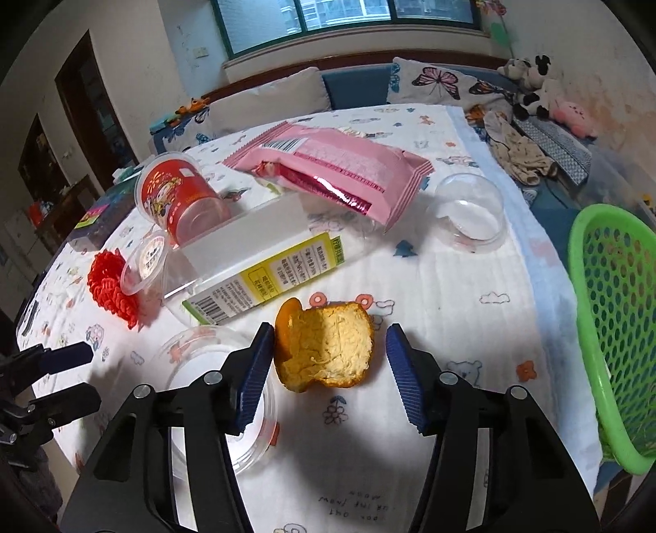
[INFO] measured depth of the surface at [348, 392]: 116 mm
[INFO] sensor-to-surface at [171, 78] distance: 1061 mm
[INFO] the surface at [338, 232] vs the surface at [257, 326] closest: the surface at [257, 326]
